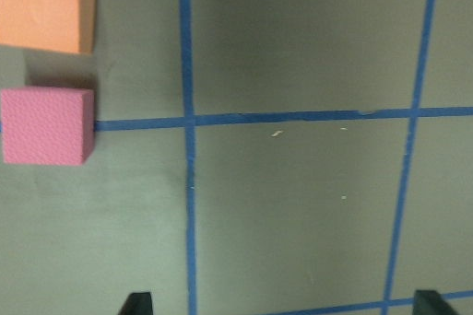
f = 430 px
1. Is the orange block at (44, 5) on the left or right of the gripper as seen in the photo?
Left
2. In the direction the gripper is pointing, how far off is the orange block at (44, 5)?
About 6in
